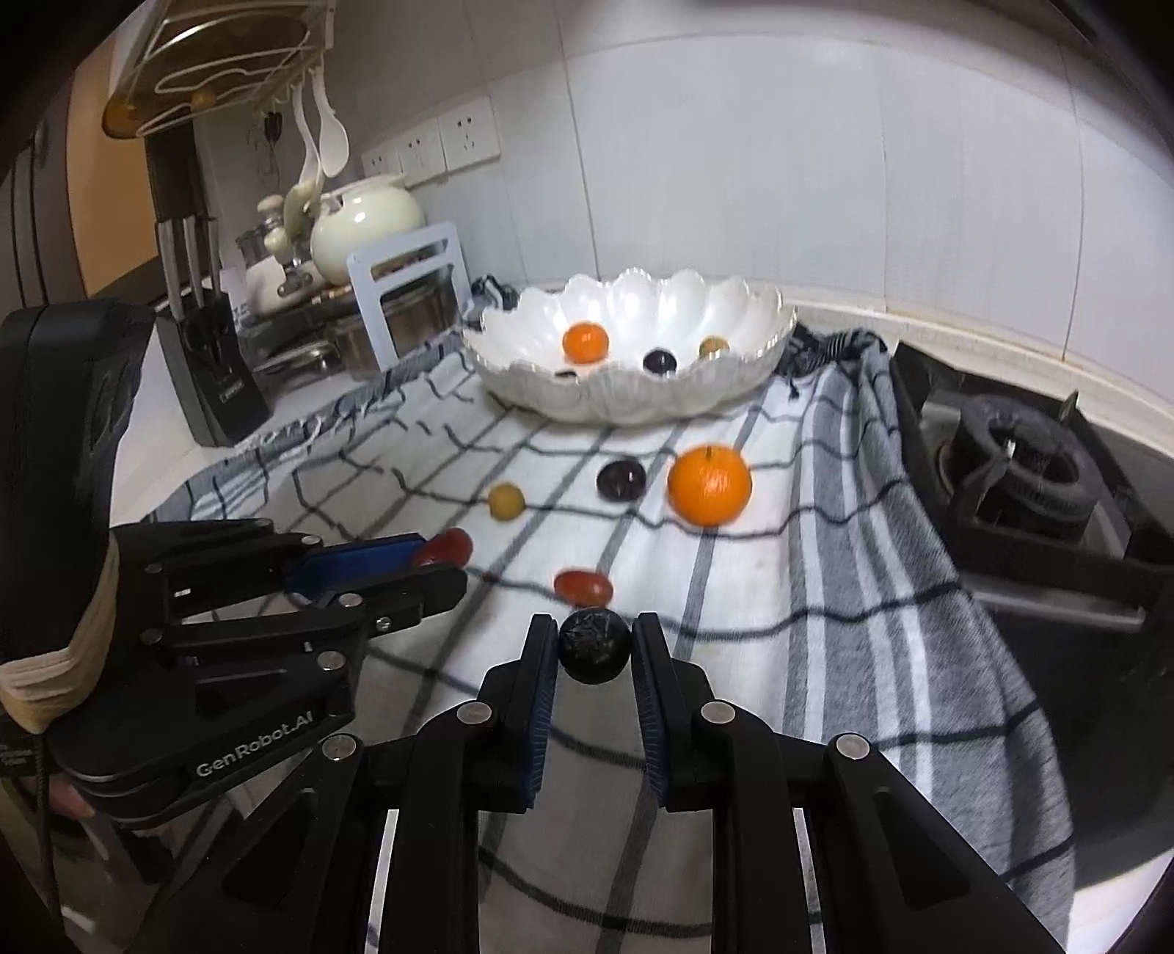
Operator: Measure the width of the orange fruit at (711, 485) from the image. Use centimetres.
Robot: 4.5 cm.
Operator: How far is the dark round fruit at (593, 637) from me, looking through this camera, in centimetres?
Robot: 11.7 cm.
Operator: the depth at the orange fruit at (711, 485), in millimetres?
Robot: 226 mm.
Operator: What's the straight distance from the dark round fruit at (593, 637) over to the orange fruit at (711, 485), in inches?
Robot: 5.2 in.
